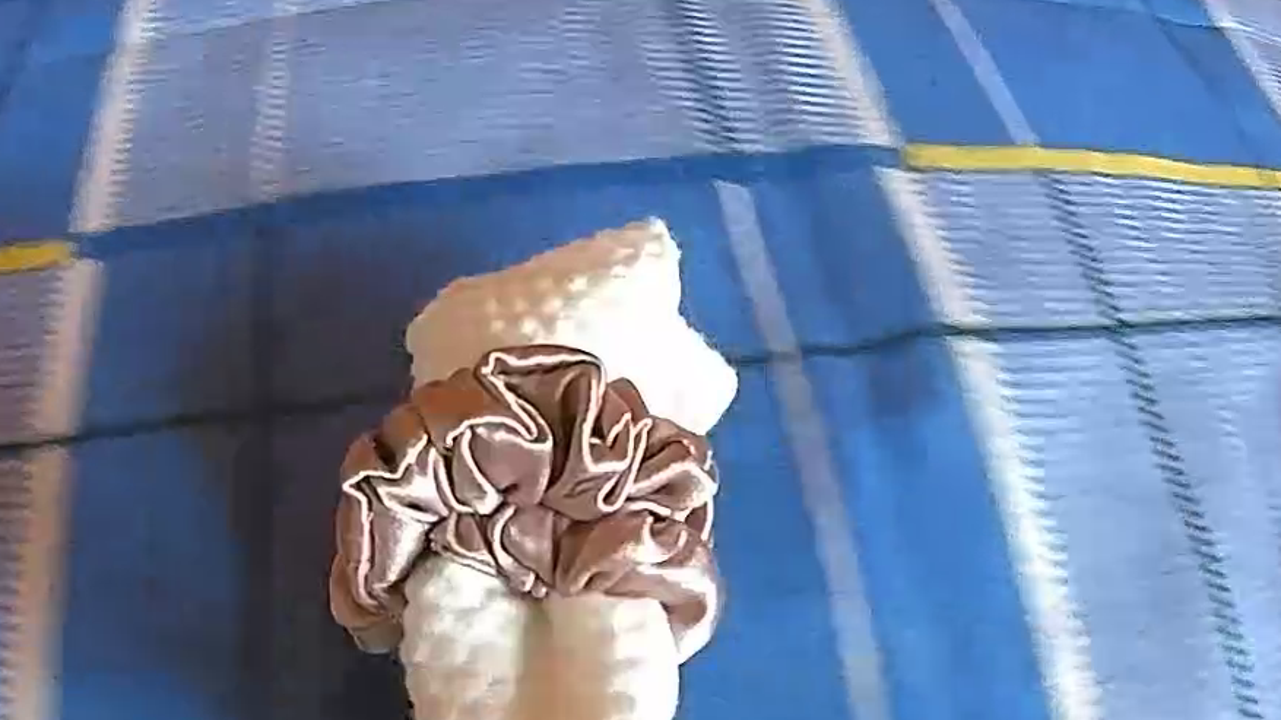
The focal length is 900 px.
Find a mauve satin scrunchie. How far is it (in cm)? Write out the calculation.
Pixel: (526, 492)
Edge pixels: (340, 495), (712, 506)
Apparent size = sqrt((712 - 340)**2 + (506 - 495)**2) = 372 px
Real size ~ 4.2 cm
Depth = focal length * real size / apparent size = 900 * 4.2 / 372 = 10.2 cm
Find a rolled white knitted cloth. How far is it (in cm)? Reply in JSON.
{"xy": [541, 711], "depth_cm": 9.4}
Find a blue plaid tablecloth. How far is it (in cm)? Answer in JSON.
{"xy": [1213, 405], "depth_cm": 14.3}
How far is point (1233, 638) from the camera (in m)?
0.12
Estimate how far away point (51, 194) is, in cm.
16.5
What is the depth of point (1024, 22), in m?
0.20
